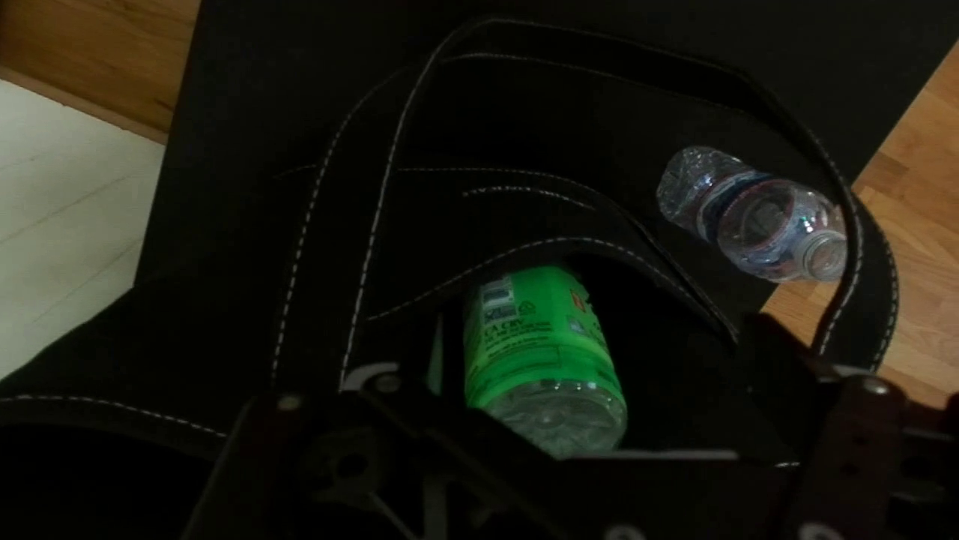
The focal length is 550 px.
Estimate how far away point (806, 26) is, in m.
0.430
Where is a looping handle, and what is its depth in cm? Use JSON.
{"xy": [839, 187], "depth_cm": 23.9}
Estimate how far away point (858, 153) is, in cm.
47.4
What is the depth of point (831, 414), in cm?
9.9
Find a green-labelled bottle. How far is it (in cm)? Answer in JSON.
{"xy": [542, 337], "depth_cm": 22.7}
